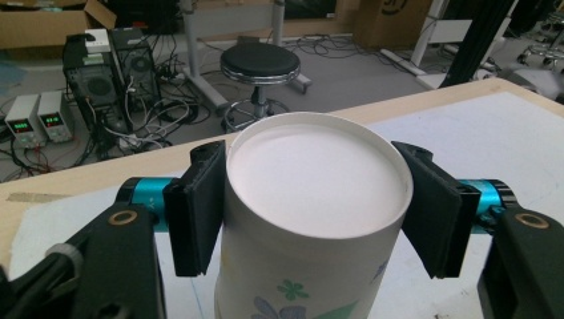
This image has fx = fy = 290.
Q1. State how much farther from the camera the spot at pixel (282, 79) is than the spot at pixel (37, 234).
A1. 83.8 centimeters

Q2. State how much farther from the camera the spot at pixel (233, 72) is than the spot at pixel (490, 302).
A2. 101.4 centimeters

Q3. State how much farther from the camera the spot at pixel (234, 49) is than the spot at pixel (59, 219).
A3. 91.1 centimeters

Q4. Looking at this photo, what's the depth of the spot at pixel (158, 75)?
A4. 174.3 centimeters

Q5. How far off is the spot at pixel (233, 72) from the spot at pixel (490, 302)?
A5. 110.1 centimeters

